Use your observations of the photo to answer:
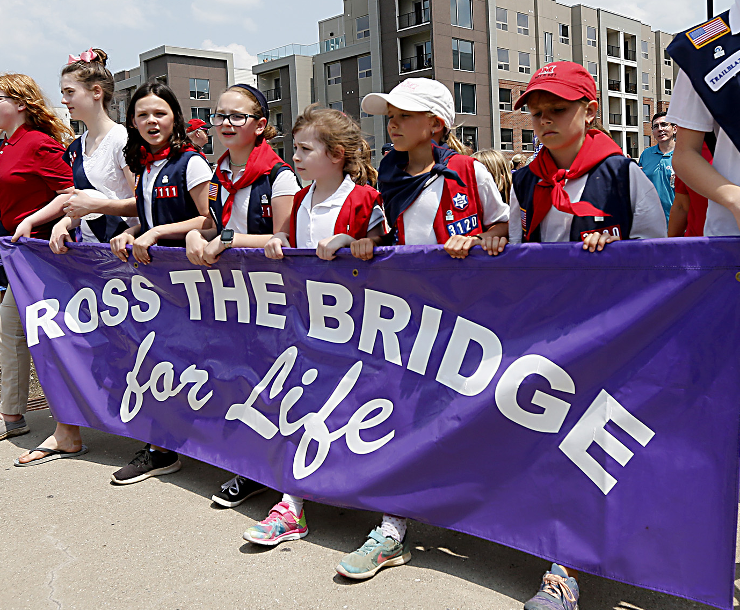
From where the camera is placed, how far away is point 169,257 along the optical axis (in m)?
3.88

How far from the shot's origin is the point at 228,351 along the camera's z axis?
11.9ft

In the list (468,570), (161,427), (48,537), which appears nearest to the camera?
(468,570)

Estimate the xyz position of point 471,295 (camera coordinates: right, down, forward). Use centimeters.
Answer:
(39, -4, 269)

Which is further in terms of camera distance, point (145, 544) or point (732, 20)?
point (145, 544)

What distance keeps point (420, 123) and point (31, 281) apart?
2.78 meters

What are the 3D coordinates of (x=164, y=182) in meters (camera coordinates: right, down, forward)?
(-1.12, -0.68, 3.95)

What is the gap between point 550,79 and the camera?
8.59 ft

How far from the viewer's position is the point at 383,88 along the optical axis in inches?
1733

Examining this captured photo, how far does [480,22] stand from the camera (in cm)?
4179

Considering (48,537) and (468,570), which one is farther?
(48,537)

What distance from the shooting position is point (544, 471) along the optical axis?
2459 millimetres

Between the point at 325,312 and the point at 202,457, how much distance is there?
1081mm

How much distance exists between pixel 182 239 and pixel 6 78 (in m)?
1.74

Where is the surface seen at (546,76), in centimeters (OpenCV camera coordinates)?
(69, -89, 266)

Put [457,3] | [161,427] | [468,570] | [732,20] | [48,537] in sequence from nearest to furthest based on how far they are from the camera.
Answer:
[732,20], [468,570], [48,537], [161,427], [457,3]

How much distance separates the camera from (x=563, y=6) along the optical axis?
4916 centimetres

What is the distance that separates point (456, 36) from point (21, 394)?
132 feet

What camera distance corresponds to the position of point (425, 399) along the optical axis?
9.20 ft

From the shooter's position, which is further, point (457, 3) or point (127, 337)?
point (457, 3)

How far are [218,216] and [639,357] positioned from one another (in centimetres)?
247

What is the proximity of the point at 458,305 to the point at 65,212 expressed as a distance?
273 centimetres

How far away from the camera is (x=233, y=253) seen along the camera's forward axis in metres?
3.57
